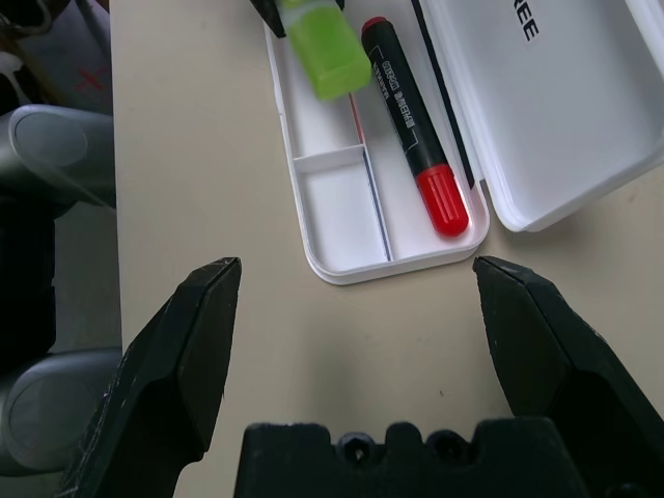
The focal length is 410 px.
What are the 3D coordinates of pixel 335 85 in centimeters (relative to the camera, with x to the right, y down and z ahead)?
(0.4, -7.1, 17.8)

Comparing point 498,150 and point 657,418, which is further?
point 498,150

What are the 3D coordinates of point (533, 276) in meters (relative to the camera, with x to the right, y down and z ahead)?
(0.051, 0.007, 0.099)

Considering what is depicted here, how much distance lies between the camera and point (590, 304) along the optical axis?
0.591ft

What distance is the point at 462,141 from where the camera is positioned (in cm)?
20.0

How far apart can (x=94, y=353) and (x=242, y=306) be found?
23.6 cm

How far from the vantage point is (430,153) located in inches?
7.68

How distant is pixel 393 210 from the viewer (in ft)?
0.652

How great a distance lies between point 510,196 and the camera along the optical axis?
6.98 inches

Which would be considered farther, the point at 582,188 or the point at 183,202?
the point at 183,202

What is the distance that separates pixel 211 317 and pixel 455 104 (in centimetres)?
16.7

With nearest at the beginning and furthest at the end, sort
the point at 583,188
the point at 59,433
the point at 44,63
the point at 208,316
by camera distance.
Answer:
the point at 208,316, the point at 583,188, the point at 59,433, the point at 44,63

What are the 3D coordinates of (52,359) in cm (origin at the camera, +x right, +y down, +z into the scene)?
(-22.4, 9.1, 33.0)

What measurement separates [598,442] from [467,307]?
4.50 inches

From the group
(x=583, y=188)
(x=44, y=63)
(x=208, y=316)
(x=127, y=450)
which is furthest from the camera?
(x=44, y=63)

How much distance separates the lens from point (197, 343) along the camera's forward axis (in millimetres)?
85

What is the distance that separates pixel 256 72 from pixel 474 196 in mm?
140

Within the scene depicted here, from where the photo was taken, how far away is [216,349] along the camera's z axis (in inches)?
3.85

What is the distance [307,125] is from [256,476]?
0.623 feet

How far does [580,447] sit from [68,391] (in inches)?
14.18

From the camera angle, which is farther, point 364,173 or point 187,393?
point 364,173

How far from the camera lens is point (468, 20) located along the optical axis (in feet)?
0.643

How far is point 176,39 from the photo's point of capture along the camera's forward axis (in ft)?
0.803
